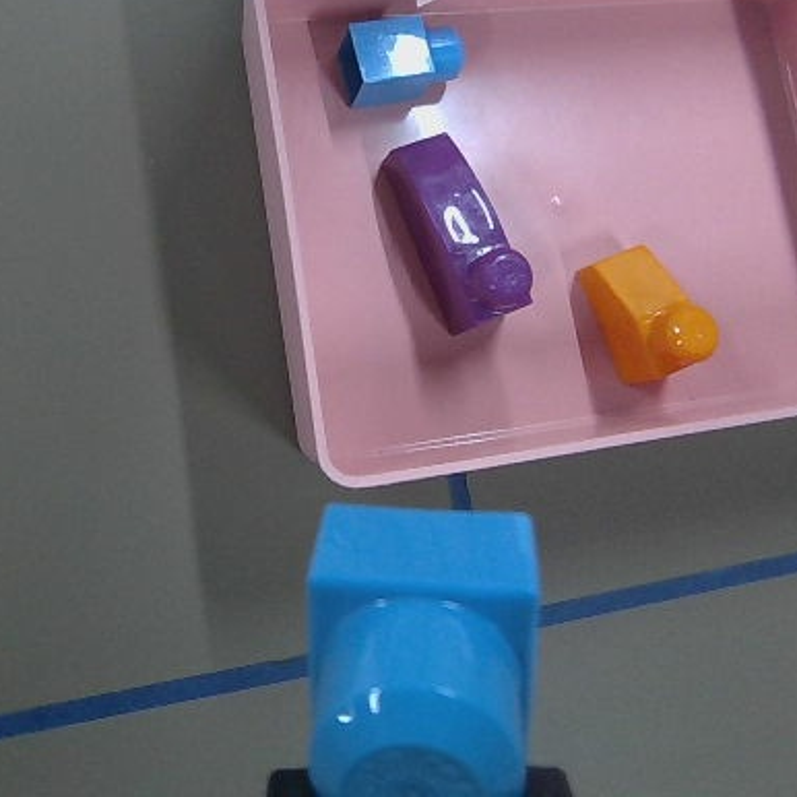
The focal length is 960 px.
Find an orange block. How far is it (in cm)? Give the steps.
Position in the image: (659, 333)
Endpoints: (602, 332), (686, 296)
Span in the image = √((686 - 602)² + (332 - 296)²) = 91 px
Physical span ≈ 4.3 cm
Distance = focal length × physical span / span in the image = 960 × 4.3 / 91 = 45.4 cm
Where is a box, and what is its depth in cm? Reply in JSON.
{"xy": [709, 79], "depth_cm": 53.2}
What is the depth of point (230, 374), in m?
0.452
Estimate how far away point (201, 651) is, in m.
0.429
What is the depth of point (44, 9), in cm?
46.5
